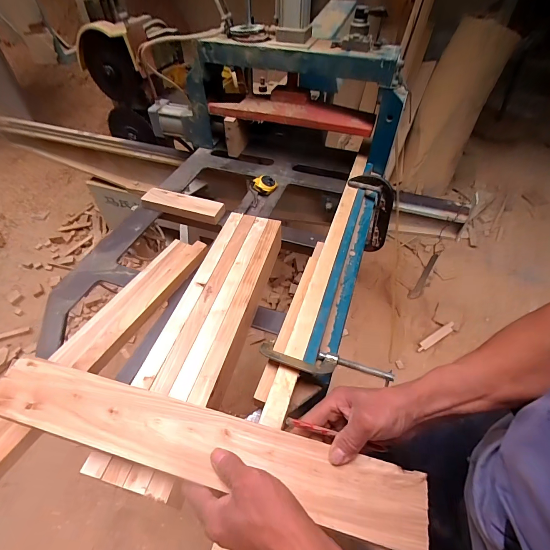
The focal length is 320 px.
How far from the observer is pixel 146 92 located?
3.871 feet

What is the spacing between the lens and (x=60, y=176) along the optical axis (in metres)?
2.323

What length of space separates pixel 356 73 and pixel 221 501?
2.681ft

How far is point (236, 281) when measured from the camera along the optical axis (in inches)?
23.55

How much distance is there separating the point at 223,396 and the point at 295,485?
40.42 inches

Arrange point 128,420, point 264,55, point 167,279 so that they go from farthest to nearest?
point 264,55, point 167,279, point 128,420

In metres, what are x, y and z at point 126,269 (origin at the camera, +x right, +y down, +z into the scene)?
(-0.327, -0.011, 0.706)

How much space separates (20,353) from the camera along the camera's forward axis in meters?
1.467

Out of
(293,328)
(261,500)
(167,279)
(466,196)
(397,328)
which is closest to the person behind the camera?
(261,500)

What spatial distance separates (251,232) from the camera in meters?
0.682

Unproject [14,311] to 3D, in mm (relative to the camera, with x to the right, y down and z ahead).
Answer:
(-1303, 183, 1610)

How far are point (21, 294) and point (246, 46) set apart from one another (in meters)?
1.682

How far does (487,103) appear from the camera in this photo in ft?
6.277

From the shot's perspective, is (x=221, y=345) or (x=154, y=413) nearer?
(x=154, y=413)

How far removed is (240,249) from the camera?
65.0 cm

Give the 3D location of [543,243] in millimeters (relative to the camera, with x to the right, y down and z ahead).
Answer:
(1517, -178, 1819)

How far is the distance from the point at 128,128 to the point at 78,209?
104.1 cm

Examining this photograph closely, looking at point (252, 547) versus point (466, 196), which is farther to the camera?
point (466, 196)

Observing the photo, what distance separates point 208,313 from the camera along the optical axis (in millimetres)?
547

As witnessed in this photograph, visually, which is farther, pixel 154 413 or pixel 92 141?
pixel 92 141

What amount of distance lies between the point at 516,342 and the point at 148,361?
0.491 m

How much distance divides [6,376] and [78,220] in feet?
6.017

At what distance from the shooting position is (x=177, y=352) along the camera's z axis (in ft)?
1.641
